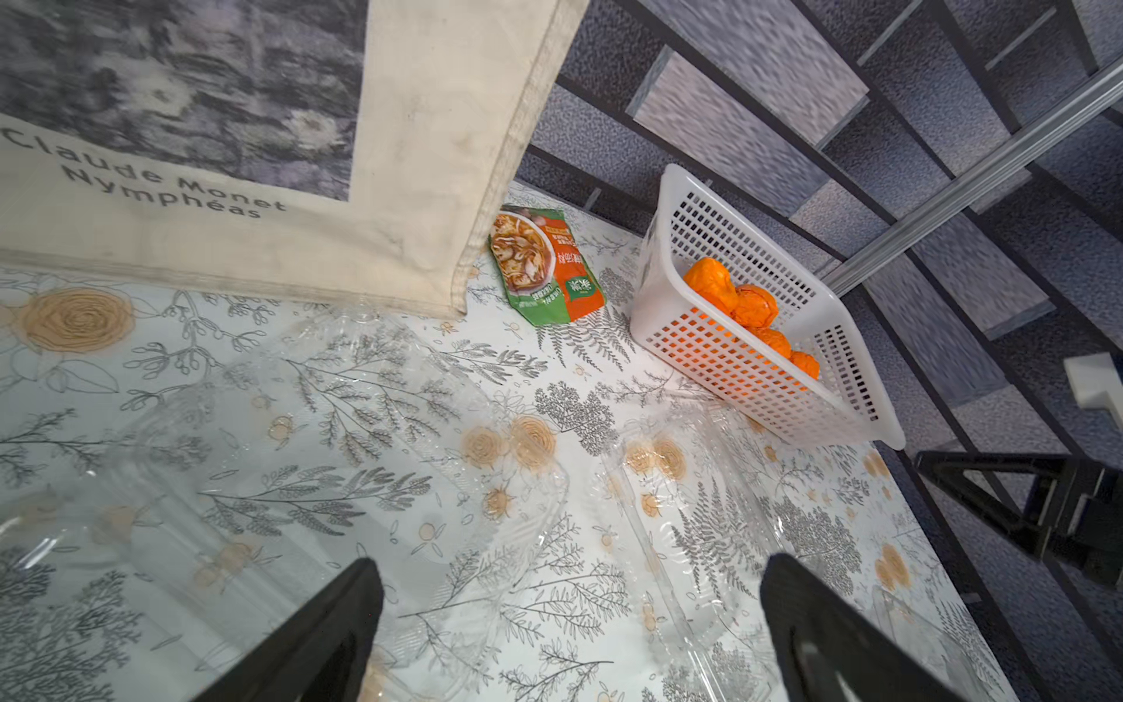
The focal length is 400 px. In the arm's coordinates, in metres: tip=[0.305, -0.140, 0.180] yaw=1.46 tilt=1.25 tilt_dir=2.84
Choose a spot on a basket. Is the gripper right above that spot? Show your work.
Basket: pixel (836, 408)
Going straight down, the gripper lands at: (402, 652)
Gap right in the picture ~ 0.346 m
Gap up in the picture ~ 0.195 m
Picture right, in the arm's axes = (cos(yaw), sin(yaw)) = (cos(1.46), sin(1.46)) = (0.111, 0.994)
Picture up, in the arm's axes = (-sin(yaw), cos(yaw)) = (-0.994, 0.111)
Move = gap right * picture right + gap up * picture up = 0.346 * (0.111, 0.994) + 0.195 * (-0.994, 0.111) = (-0.155, 0.366) m
Target = tip + move = (0.305, -0.140) + (-0.155, 0.366) = (0.150, 0.226) m
Distance to move = sqrt((-0.155)**2 + 0.366**2) = 0.397 m
Lined up (within 0.02 m)? 0.397 >= 0.02, so no
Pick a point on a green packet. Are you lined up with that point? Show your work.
Green packet: pixel (555, 293)
Going straight down, the gripper lands at: (402, 652)
Gap right in the picture ~ 0.072 m
Gap up in the picture ~ 0.283 m
Picture right, in the arm's axes = (cos(yaw), sin(yaw)) = (cos(1.46), sin(1.46)) = (0.111, 0.994)
Picture up, in the arm's axes = (-sin(yaw), cos(yaw)) = (-0.994, 0.111)
Move = gap right * picture right + gap up * picture up = 0.072 * (0.111, 0.994) + 0.283 * (-0.994, 0.111) = (-0.273, 0.103) m
Target = tip + move = (0.305, -0.140) + (-0.273, 0.103) = (0.032, -0.037) m
Distance to move = sqrt((-0.273)**2 + 0.103**2) = 0.292 m
Lined up (within 0.02 m)? 0.292 >= 0.02, so no
